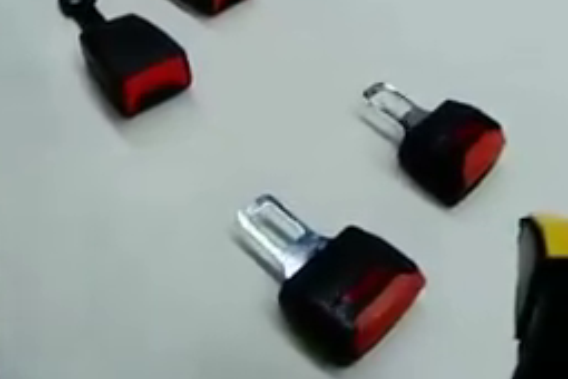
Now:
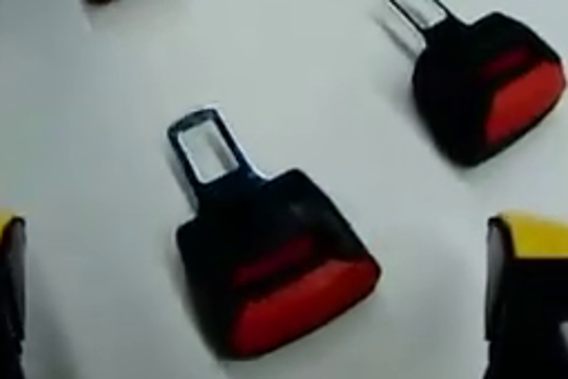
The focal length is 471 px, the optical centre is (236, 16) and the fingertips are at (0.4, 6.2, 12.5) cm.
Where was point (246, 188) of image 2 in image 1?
[318, 245]
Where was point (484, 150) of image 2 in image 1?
[460, 194]
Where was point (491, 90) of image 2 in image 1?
[461, 152]
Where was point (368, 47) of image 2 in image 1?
[356, 136]
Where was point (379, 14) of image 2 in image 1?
[361, 111]
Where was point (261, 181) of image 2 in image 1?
[328, 238]
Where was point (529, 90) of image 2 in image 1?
[484, 149]
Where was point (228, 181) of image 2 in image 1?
[301, 243]
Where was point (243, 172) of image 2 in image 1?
[310, 236]
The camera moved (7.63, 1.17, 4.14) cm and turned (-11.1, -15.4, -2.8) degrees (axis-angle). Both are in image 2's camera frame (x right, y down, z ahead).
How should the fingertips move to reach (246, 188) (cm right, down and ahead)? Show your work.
In image 1: (318, 245)
Lens distortion: significant, but it mostly cancels in the depth
With the camera's turn undone = (318, 245) rotated by (11.1, 15.4, 2.8) degrees = (437, 161)
Shift in x = 437 − 246 = 191 px
Pixels from centre = 437 − 236 = 201 px
Depth = (focal length × move right − pixels from centre × move ahead) ÷ shift = (471 × 7.63 − 201 × 4.14) ÷ 191 = (3593.73 − 832.14) ÷ 191 = 2761.59 ÷ 191 = 14.5 cm
Right of the camera ≈ 0.3 cm
Down from the camera ≈ 5.6 cm
From the fingertips = (right, down, depth) − fingertips = (0.3, 5.6, 14.5) − (0.4, 6.2, 12.5) = (-0.1, -0.6, 2.0) cm
Between the fingers? no
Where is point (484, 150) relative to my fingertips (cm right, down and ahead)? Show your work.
In image 1: (460, 194)
Lens distortion: too large to triangulate
Depth by eye ≈ 13.9 cm
Right of the camera ≈ 8.4 cm
Down from the camera ≈ 4.5 cm
From the fingertips = (right, down, depth) − fingertips = (8.4, 4.5, 13.9) − (0.4, 6.2, 12.5) = (8.0, -1.7, 1.4) cm
Between the fingers? no
